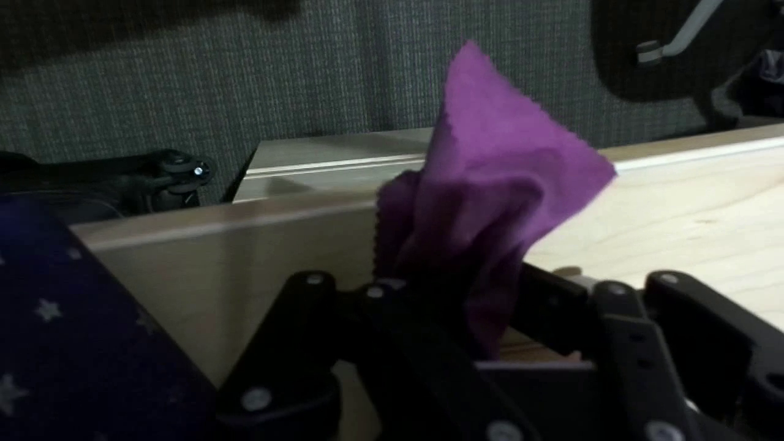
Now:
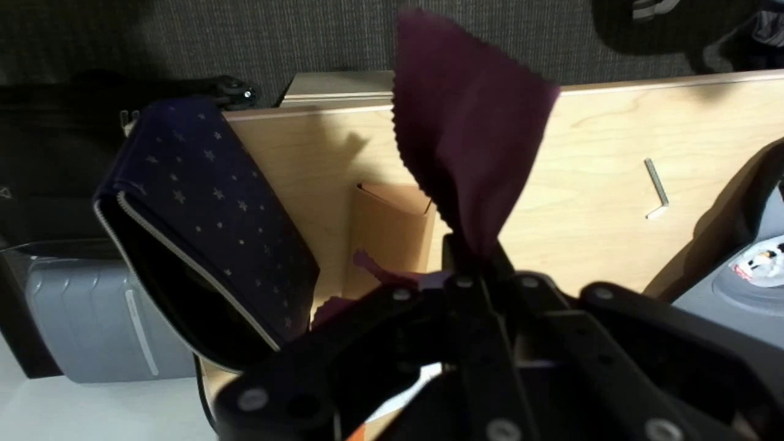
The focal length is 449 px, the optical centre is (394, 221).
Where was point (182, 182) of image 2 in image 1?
out of view
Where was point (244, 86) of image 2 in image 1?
[192, 161]
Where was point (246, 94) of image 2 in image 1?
[197, 171]
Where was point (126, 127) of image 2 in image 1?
hidden
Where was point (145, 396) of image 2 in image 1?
out of view
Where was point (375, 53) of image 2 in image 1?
[355, 114]
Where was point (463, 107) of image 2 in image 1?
moved
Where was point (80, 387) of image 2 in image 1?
out of view
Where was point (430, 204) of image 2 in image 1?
hidden
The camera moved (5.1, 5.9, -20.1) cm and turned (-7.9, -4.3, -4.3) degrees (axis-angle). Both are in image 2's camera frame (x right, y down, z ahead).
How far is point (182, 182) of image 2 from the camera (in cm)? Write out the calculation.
In image 1: out of view, so can't triangulate
Depth by eye ~ 26.0 cm
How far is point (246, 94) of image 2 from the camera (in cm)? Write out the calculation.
In image 1: (197, 171)
Lens distortion: small
Corrected for the turn = (197, 171) rotated by (7.9, 4.3, 4.3) degrees = (238, 96)
Parallax in x = 238 - 246 = -8 px, too small to triangulate
Depth by eye ~ 95.6 cm
